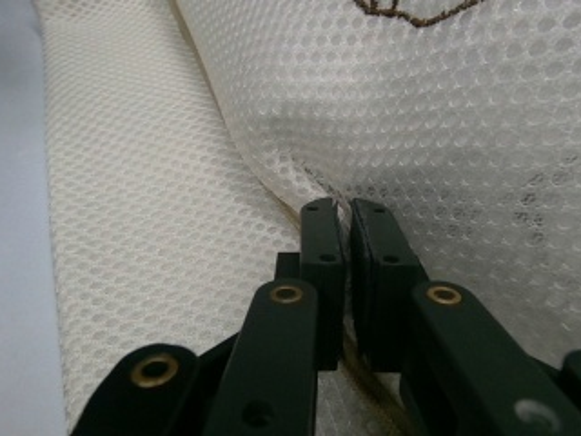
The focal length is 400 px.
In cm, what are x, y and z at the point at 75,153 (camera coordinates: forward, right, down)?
(15.6, -8.3, -2.5)

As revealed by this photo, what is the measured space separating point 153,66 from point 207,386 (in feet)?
0.525

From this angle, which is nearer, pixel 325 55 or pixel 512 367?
pixel 512 367

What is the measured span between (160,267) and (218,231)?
0.025m

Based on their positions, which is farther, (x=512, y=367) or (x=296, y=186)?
(x=296, y=186)

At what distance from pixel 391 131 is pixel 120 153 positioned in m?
0.109

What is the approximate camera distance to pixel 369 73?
3.78 inches

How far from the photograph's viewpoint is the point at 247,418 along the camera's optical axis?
47 millimetres

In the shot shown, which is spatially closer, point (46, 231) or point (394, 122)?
point (394, 122)

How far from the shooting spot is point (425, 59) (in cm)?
9.0

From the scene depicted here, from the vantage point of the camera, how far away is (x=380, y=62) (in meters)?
0.094

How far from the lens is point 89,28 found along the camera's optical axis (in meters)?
0.200

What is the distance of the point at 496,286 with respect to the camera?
0.087 metres

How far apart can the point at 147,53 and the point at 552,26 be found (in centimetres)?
16.8

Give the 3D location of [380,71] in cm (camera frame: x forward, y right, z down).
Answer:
(9.4, 2.2, -3.5)

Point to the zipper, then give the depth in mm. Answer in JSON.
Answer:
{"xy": [287, 209], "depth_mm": 113}

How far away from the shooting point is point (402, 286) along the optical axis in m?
0.073

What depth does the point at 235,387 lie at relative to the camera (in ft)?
0.163
